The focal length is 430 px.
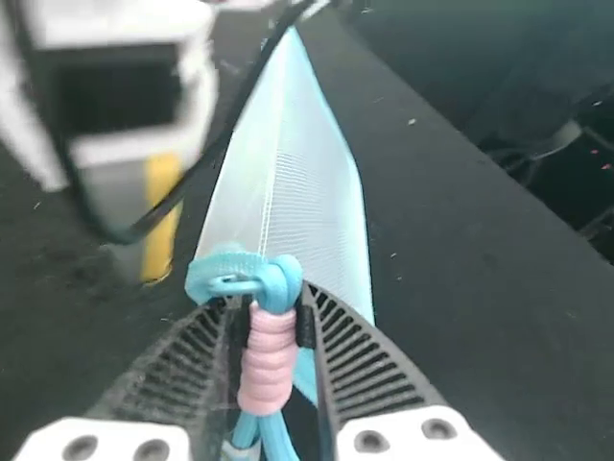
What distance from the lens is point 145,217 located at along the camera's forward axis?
0.419 ft

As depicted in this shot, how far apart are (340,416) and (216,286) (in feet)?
0.17

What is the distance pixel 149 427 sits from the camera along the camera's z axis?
7.5 cm

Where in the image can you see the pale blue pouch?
(289,183)

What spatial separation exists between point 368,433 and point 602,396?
29.5 cm

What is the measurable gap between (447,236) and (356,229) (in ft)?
0.26

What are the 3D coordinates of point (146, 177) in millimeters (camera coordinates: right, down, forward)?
(-42, -13, 117)

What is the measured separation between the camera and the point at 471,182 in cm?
38.8

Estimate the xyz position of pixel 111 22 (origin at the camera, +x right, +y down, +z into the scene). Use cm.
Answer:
(-3.8, -4.1, 8.9)

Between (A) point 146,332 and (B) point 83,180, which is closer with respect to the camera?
(B) point 83,180

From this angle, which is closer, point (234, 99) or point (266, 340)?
point (266, 340)

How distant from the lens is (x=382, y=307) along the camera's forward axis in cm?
27.8

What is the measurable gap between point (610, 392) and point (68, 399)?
1.085 ft

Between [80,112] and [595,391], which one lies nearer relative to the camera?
[80,112]

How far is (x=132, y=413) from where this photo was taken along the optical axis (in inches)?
3.18

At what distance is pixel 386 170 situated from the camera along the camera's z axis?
363mm

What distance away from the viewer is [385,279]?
11.53 inches

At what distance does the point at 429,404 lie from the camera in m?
0.08
